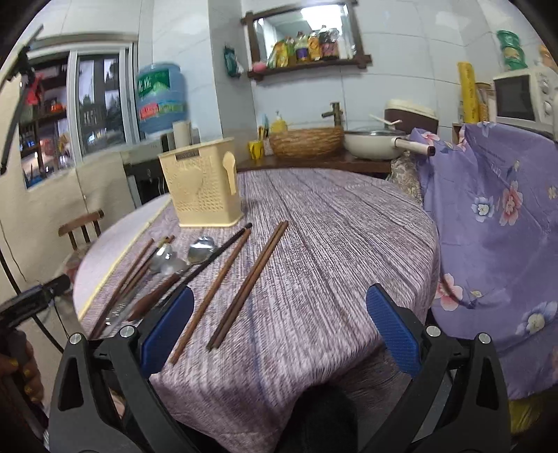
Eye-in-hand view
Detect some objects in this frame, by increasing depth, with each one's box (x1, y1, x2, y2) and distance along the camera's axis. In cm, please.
1. brown wooden chopstick: [170, 228, 251, 365], 17.2 cm
2. brown wooden chopstick: [118, 235, 175, 299], 27.8 cm
3. metal spoon: [122, 236, 216, 321], 28.7 cm
4. metal spoon: [105, 244, 177, 327], 29.7 cm
5. cream plastic utensil holder: [159, 138, 243, 227], 35.4 cm
6. white wok: [344, 129, 435, 160], 72.5 cm
7. blue water jug: [136, 62, 189, 134], 82.2 cm
8. wicker basket: [269, 127, 344, 158], 87.9 cm
9. yellow mug: [248, 141, 264, 160], 123.0 cm

